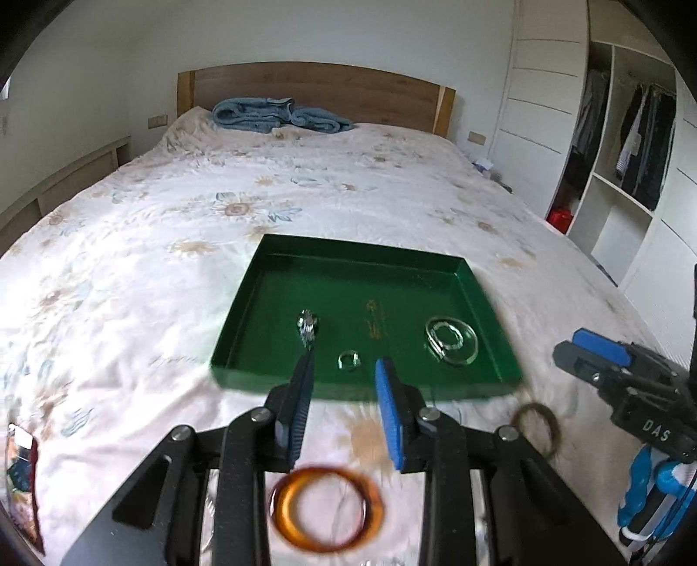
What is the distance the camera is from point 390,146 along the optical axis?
3.829 feet

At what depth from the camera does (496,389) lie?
22.4 cm

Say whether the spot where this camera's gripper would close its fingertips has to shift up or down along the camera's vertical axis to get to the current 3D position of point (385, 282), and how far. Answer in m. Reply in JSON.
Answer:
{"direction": "up", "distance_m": 0.049}

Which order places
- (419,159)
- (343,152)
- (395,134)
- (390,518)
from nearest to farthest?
(390,518) < (343,152) < (419,159) < (395,134)

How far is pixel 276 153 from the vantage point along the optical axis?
0.91 m

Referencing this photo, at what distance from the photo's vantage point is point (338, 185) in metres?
0.65

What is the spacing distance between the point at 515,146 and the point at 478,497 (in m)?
2.16

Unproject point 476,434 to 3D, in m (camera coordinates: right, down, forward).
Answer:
(0.040, 0.043, 0.065)

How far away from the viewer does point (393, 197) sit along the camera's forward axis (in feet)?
2.05

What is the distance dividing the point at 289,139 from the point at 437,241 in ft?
3.40

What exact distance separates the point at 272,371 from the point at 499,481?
8.60 inches

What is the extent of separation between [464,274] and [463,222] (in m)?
0.26

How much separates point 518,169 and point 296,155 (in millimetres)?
1627

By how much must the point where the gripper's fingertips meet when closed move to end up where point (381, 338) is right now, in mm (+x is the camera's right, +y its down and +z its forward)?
(40, 14, 153)

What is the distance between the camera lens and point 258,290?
315 mm

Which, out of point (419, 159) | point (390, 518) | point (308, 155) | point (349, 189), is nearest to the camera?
point (390, 518)

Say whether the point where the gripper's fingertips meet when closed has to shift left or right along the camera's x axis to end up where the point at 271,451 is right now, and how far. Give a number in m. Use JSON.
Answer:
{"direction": "left", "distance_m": 0.021}

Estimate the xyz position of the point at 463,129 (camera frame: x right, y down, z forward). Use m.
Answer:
(0.911, -1.255, 1.620)

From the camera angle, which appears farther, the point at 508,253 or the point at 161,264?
the point at 508,253

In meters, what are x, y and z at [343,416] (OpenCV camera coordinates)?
(-0.001, 0.105, 0.210)

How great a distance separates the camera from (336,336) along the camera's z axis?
0.913 ft

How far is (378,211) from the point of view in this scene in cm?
53.8

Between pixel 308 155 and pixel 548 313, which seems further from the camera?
pixel 308 155

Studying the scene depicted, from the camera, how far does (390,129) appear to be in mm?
1320

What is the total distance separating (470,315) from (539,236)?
21.52 inches

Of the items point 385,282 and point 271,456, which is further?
point 385,282

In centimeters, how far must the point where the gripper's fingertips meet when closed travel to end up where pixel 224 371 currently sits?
11.9
